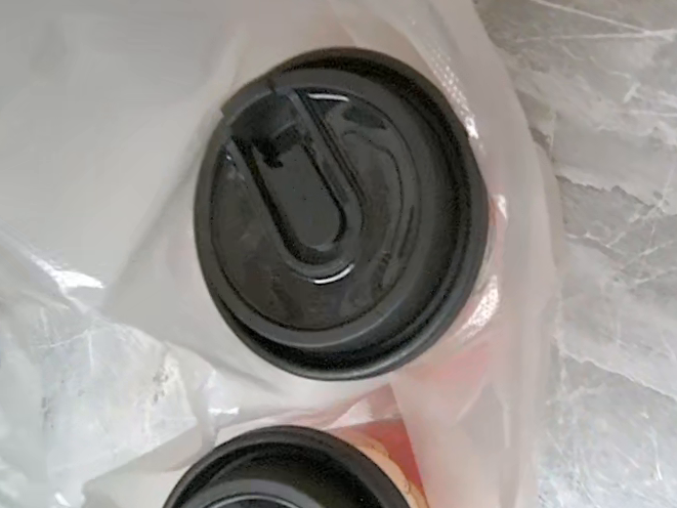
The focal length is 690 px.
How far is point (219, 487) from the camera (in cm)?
19.3
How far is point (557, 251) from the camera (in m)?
0.35
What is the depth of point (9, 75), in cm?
44.0
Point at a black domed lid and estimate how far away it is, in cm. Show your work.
Location: (337, 225)
Endpoints: (200, 263), (476, 167)
Apparent size = sqrt((476 - 200)^2 + (263 - 167)^2) = 292 px
Real size ≈ 8.3 cm
Distance = focal length * real size / apparent size = 690 * 8.3 / 292 = 19.6 cm
